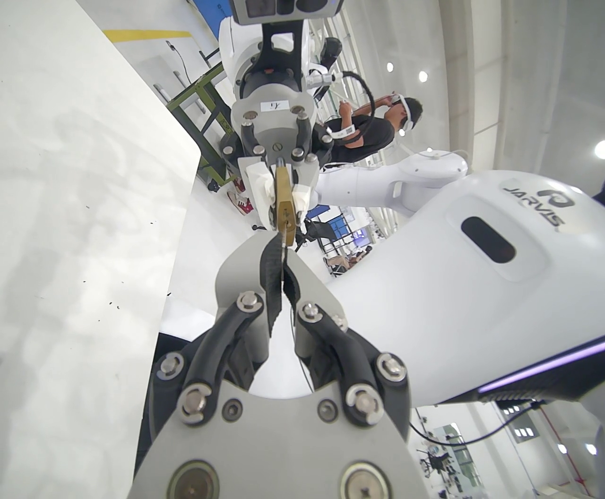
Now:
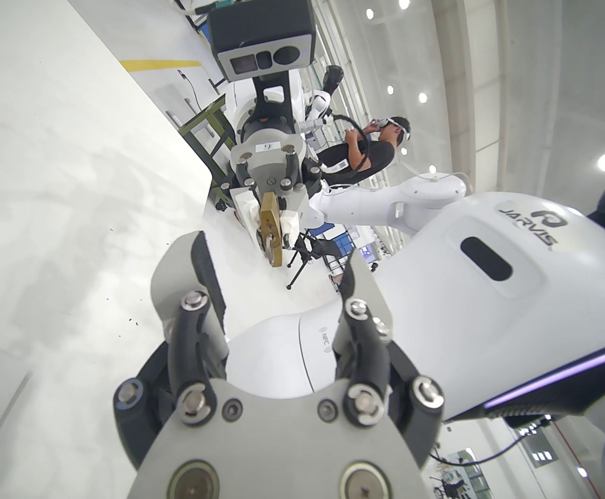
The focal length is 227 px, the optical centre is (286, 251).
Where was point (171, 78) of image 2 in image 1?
[159, 49]
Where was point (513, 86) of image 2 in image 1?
[514, 67]
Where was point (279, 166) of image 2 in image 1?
moved
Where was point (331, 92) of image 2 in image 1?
[328, 66]
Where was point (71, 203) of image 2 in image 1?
[43, 178]
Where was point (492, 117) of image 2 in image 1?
[492, 99]
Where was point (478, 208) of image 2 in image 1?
[481, 186]
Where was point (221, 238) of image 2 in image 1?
[214, 222]
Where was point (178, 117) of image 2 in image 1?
[166, 91]
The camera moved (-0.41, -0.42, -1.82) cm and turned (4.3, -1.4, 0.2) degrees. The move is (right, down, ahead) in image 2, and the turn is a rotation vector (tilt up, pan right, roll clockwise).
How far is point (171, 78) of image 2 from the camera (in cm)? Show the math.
Match in image 1: (159, 49)
Lens distortion: too large to triangulate
Depth by eye ≈ 236.2 cm
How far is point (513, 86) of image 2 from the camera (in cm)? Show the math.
Match in image 1: (514, 67)
Lens distortion: too large to triangulate
Depth by eye ≈ 304.9 cm
